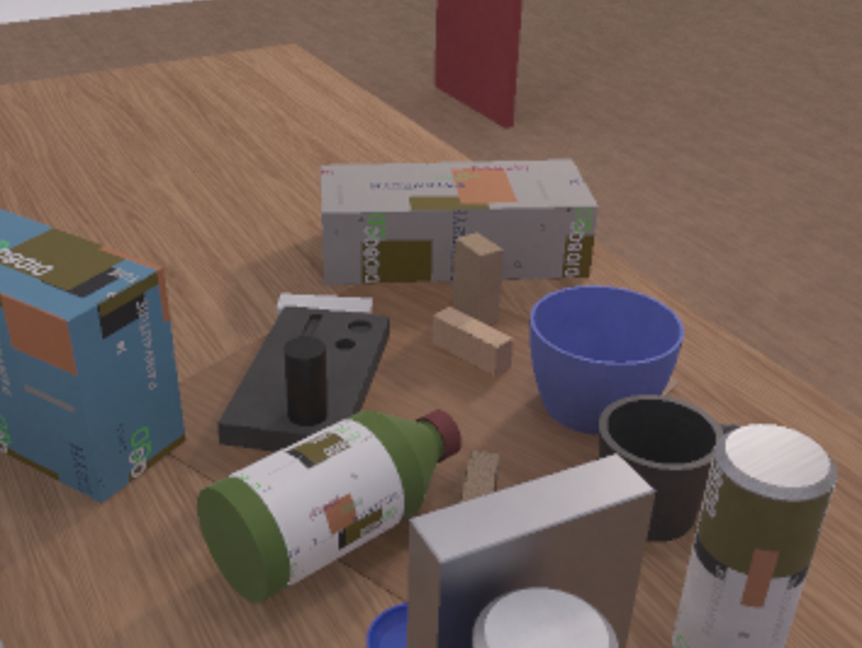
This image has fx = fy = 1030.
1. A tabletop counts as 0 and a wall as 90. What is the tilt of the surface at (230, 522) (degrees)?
Approximately 89 deg
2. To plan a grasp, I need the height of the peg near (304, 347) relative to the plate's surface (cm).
Approximately 5 centimetres
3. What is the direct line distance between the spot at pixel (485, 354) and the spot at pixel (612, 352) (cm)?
Approximately 9 centimetres
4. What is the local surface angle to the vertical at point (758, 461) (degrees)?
Approximately 90 deg
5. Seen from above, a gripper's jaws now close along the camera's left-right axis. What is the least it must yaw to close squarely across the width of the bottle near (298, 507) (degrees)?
Approximately 47 deg
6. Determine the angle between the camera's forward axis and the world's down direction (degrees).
Approximately 59 deg
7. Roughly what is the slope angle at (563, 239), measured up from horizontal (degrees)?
Approximately 90 deg
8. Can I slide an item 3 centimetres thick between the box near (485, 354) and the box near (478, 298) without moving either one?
No
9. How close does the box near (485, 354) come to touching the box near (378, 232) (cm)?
Approximately 8 centimetres
